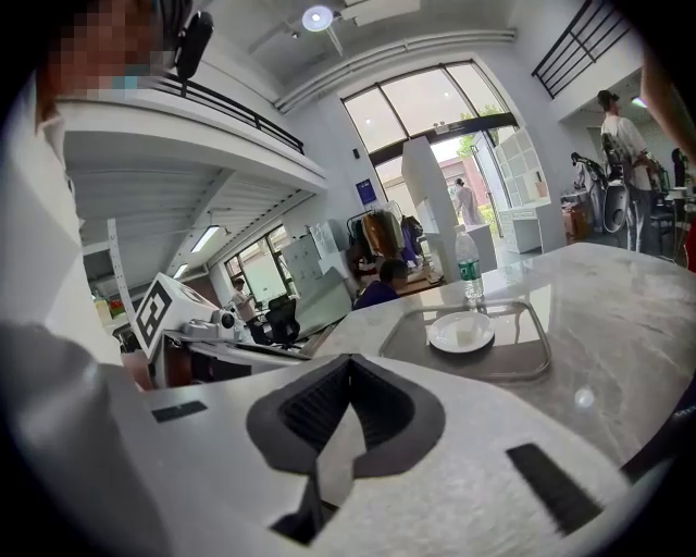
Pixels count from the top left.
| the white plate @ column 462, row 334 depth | 0.33 meters |
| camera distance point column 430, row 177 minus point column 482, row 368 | 1.27 meters |
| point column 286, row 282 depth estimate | 4.48 meters |
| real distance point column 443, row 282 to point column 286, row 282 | 3.91 meters |
